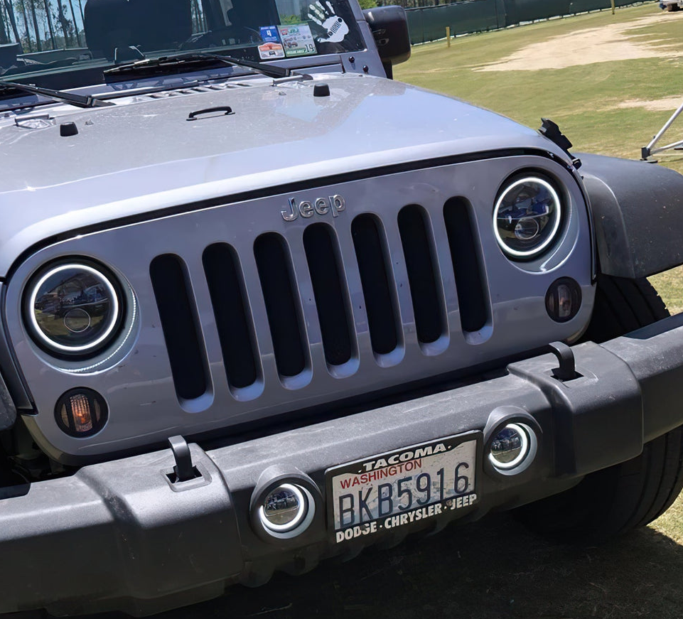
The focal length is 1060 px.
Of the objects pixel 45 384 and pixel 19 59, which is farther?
pixel 19 59

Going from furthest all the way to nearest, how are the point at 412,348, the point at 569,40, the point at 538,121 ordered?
1. the point at 569,40
2. the point at 538,121
3. the point at 412,348

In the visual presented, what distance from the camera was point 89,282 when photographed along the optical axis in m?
2.28

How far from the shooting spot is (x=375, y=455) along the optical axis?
234 cm

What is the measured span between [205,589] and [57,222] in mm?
878

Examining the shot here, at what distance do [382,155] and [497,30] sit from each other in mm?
48753

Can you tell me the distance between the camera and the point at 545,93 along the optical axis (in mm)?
16944

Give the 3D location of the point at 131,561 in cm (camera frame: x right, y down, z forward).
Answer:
(-43, 52, 217)

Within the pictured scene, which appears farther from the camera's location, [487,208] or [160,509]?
[487,208]

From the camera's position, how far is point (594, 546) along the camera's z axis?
11.2ft

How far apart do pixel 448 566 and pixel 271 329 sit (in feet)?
4.31

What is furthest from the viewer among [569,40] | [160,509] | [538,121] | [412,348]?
[569,40]

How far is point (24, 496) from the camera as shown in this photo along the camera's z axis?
2204 millimetres

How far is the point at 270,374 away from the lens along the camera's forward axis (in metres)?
2.43

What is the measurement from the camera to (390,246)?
252cm

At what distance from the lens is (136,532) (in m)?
2.14

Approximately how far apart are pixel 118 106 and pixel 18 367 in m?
1.40

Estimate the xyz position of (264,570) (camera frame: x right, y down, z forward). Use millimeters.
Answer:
(-174, 593, 2398)

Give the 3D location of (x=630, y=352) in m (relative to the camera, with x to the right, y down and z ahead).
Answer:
(0.71, 0.10, 2.63)

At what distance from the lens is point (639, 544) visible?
11.2 feet

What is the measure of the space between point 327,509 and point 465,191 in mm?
847

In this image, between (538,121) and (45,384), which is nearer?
(45,384)

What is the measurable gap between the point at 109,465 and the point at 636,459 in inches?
62.3
